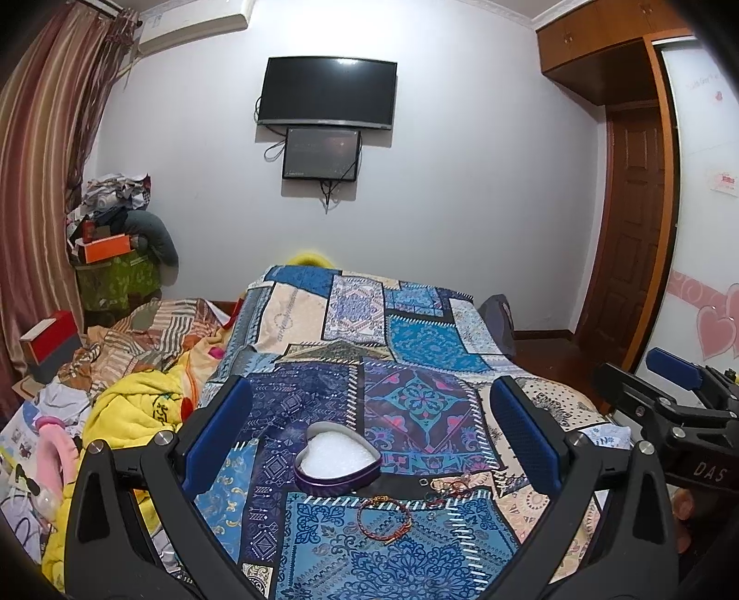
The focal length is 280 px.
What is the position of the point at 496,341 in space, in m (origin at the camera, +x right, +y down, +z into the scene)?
(0.741, 0.260, 1.553)

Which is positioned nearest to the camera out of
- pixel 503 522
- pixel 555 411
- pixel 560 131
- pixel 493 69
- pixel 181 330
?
pixel 503 522

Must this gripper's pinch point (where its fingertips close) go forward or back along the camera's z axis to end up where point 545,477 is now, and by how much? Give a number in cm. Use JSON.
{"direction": "back", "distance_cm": 7.0}

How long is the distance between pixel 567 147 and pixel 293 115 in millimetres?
1866

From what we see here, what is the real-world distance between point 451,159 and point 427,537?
169.8 cm

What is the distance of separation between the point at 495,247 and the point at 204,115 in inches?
79.00

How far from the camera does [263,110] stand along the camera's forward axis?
121.0 cm

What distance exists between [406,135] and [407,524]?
165.5 centimetres

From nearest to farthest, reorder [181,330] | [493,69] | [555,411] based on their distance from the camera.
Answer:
[555,411] → [181,330] → [493,69]

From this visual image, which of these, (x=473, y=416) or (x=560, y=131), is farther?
(x=560, y=131)

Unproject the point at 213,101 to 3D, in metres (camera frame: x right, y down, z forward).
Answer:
(-0.930, -1.160, 1.186)

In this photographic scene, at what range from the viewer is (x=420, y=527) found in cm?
22.6

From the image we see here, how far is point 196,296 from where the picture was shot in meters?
1.584

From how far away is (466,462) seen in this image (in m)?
0.330

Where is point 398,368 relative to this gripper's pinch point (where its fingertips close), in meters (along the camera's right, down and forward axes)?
(0.050, 0.094, 0.377)

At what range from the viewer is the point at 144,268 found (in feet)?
4.143

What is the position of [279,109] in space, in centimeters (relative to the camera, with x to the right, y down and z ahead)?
(-48.8, -100.7, 122.0)

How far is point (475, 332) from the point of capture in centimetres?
85.2

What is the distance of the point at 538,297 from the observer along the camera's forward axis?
1876 millimetres

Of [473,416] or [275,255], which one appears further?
[275,255]

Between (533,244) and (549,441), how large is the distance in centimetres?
201.5

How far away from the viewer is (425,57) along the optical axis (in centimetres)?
122.6

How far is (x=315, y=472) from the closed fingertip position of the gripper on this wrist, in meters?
0.218

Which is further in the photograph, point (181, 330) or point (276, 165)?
point (276, 165)

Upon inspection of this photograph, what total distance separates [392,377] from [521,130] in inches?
72.13

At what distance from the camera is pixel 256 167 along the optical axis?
138.0 centimetres

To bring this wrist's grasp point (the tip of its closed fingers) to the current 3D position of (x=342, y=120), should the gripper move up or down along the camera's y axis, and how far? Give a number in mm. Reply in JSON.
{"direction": "up", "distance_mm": 966}
